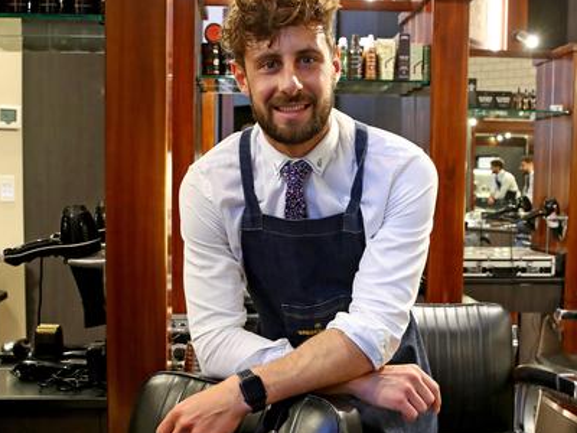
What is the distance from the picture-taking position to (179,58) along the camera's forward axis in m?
2.62

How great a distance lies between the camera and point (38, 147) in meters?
2.45

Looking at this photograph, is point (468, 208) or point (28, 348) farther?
point (468, 208)

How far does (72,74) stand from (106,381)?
1005mm

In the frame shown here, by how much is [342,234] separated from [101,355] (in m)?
0.94

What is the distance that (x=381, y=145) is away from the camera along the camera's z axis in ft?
4.65

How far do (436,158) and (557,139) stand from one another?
1723 millimetres

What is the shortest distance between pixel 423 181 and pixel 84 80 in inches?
54.4

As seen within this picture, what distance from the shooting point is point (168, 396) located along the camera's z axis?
53.0 inches

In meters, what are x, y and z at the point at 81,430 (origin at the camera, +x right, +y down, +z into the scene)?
(-0.57, 0.59, 1.97)

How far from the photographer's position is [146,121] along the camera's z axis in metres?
1.78

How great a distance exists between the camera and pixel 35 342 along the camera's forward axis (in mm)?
2191

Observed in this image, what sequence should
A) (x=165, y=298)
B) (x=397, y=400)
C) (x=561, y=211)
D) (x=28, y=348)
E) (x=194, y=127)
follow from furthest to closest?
(x=561, y=211), (x=194, y=127), (x=28, y=348), (x=165, y=298), (x=397, y=400)

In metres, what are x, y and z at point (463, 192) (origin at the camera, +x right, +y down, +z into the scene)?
(0.69, -0.09, 2.76)

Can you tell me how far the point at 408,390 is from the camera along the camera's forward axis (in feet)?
4.26

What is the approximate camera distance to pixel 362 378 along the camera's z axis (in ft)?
4.31

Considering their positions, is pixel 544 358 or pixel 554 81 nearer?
pixel 544 358

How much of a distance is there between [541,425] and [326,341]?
199cm

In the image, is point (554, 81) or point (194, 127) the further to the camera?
point (554, 81)

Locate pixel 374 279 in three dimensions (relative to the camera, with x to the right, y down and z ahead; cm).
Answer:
(16, 12, 134)

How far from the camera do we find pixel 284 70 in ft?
4.31

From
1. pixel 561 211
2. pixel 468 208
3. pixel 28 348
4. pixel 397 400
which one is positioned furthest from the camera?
pixel 468 208

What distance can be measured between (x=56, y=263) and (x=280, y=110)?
1.38 meters
